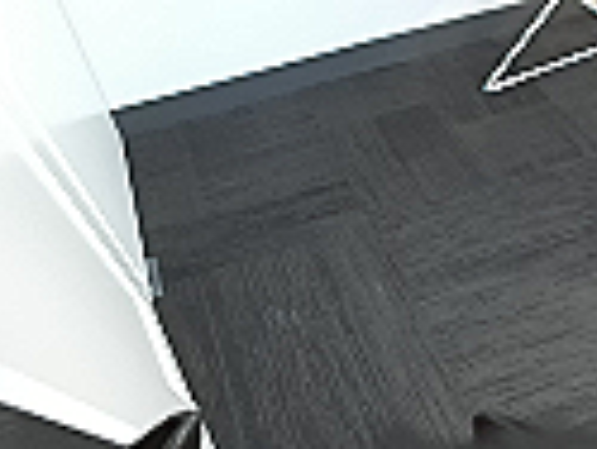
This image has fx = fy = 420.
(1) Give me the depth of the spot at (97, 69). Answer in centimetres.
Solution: 110.3 cm
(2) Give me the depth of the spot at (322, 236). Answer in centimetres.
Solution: 98.1 cm
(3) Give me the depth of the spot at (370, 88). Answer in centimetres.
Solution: 126.7 cm
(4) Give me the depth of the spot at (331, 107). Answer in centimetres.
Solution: 122.2 cm
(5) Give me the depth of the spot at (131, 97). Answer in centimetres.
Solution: 120.0 cm
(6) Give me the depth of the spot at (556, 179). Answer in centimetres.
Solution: 107.7 cm
